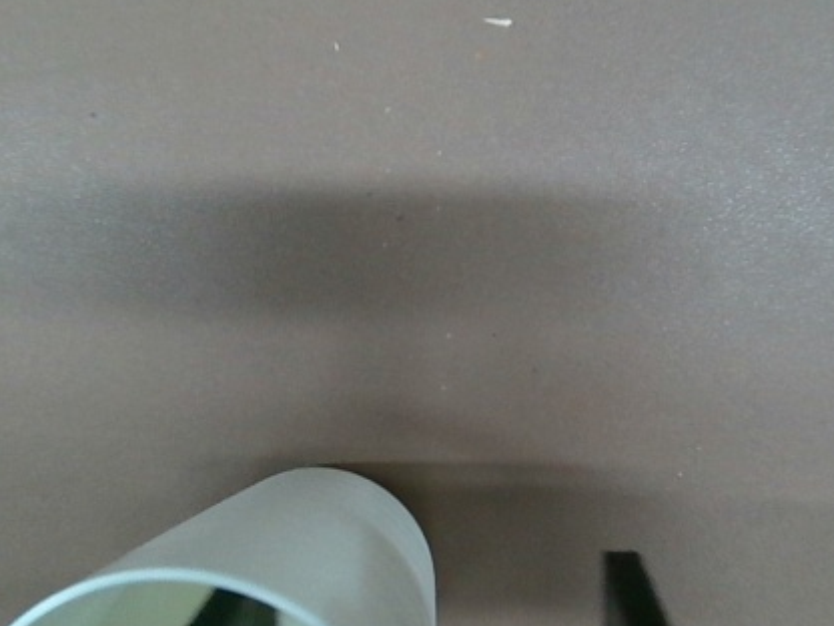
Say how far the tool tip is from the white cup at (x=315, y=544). 3.6 cm from the fingertips.
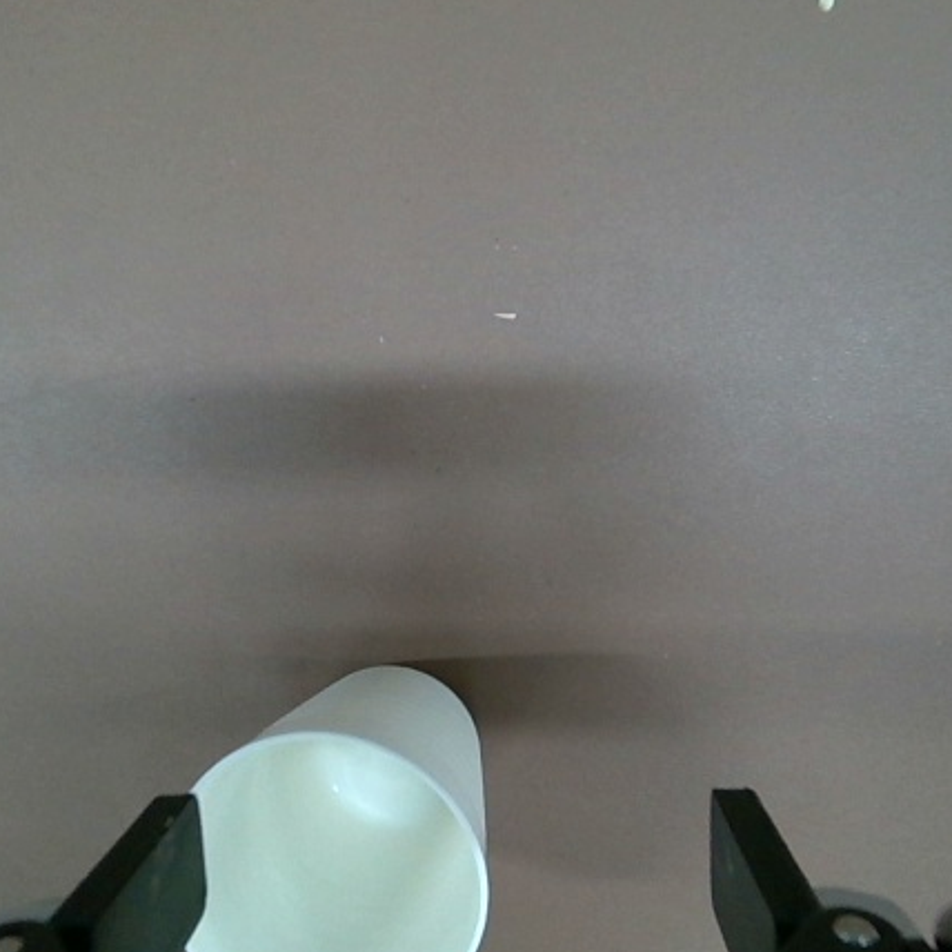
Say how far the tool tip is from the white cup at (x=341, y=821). 12.3 cm from the fingertips.
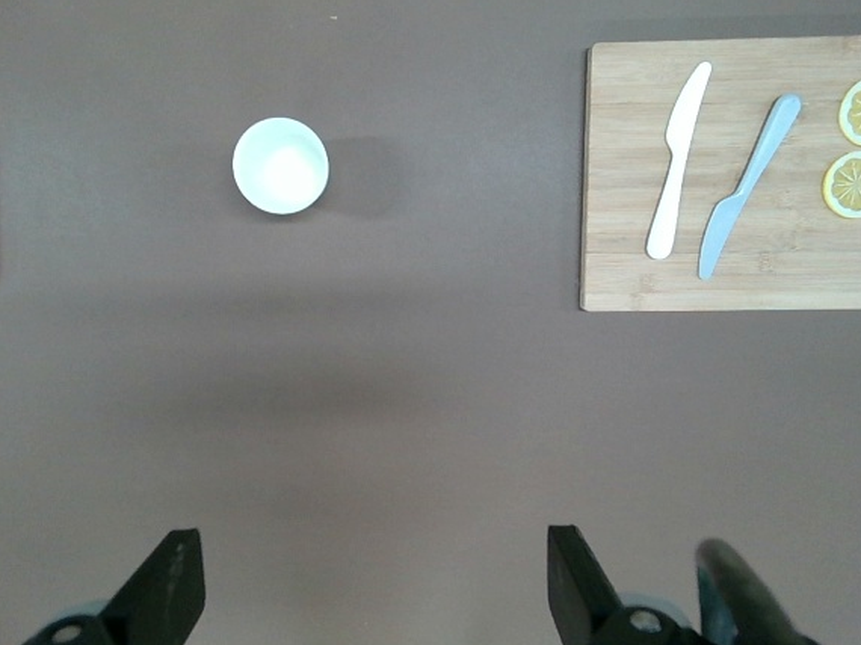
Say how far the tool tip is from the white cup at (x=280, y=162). 41.1 cm from the fingertips.
